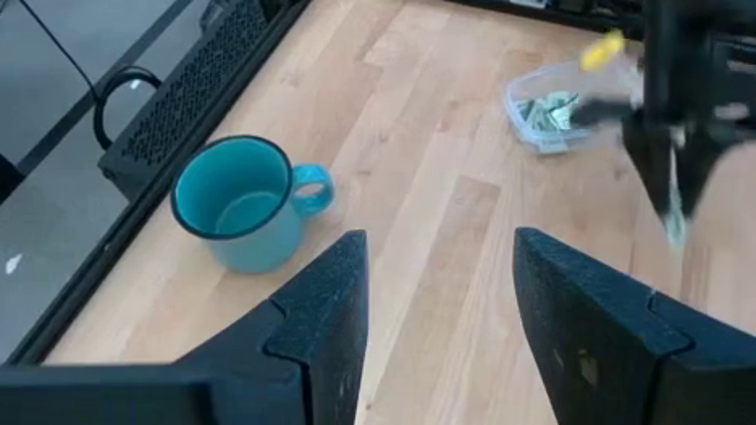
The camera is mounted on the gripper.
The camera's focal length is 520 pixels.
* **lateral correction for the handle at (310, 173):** Left
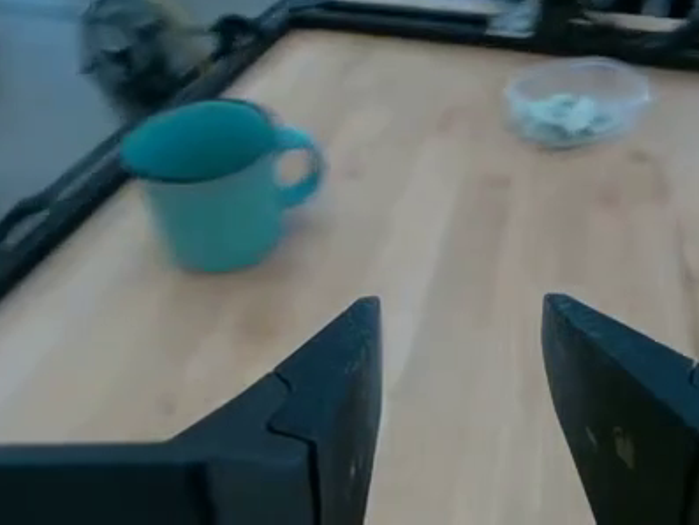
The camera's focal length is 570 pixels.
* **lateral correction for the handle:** Left
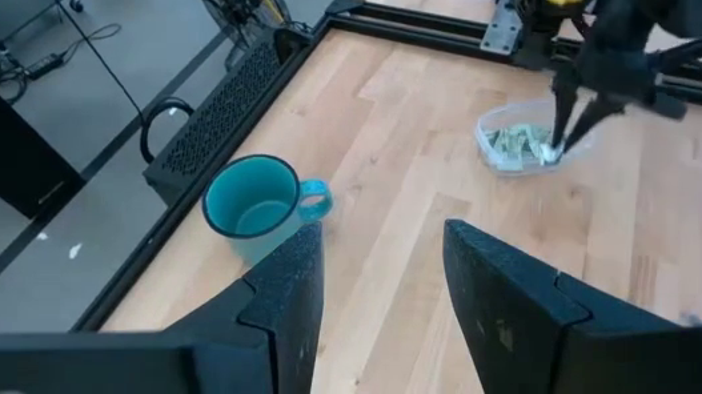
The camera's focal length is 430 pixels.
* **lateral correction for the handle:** Left
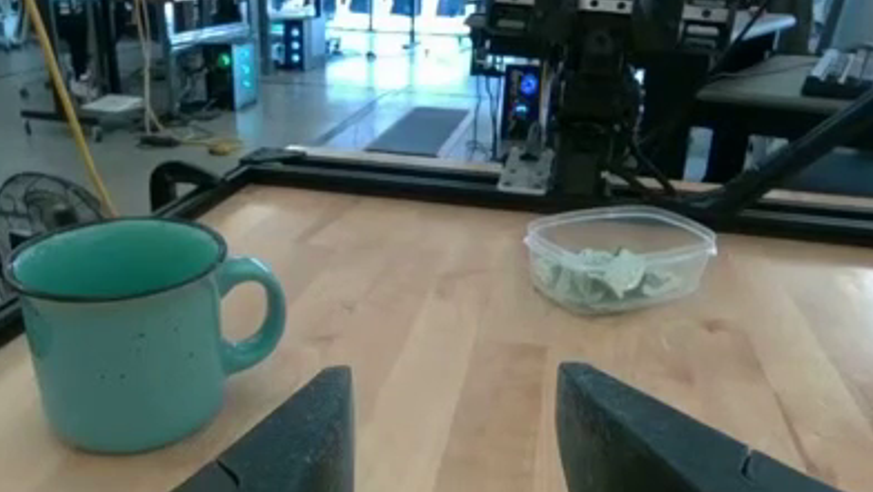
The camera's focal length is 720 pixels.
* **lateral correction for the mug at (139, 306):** Left
